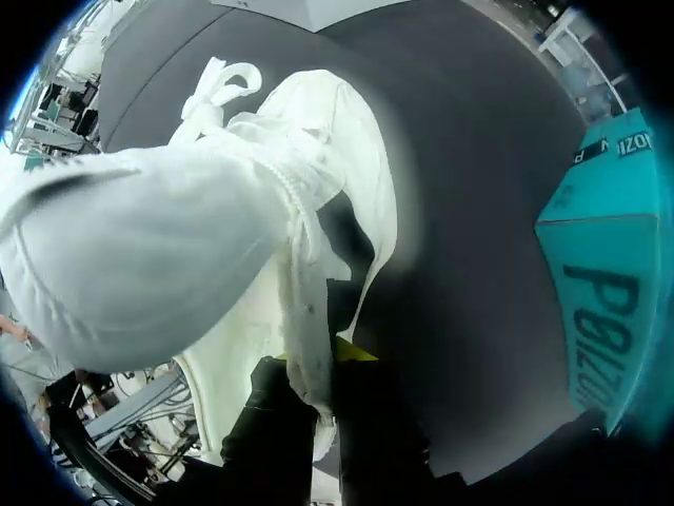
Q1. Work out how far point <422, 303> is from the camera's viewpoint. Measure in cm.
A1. 17.4 cm

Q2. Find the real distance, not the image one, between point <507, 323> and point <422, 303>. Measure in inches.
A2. 4.1 in

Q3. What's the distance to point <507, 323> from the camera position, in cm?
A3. 16.3 cm

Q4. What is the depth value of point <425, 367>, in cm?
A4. 17.7 cm

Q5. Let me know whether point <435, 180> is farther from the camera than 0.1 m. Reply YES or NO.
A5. YES

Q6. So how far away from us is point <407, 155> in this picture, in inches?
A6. 6.6 in

